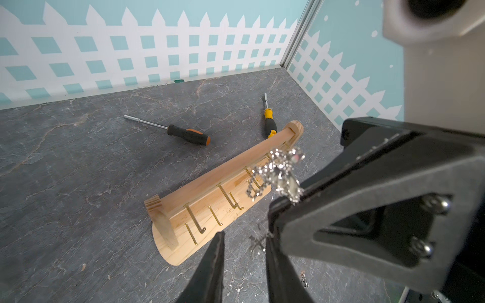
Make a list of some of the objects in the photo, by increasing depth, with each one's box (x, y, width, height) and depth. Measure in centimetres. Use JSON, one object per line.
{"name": "black yellow screwdriver", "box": [124, 115, 86, 30], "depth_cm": 39.0}
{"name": "black yellow screwdriver", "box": [264, 93, 13, 45], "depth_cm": 48.6}

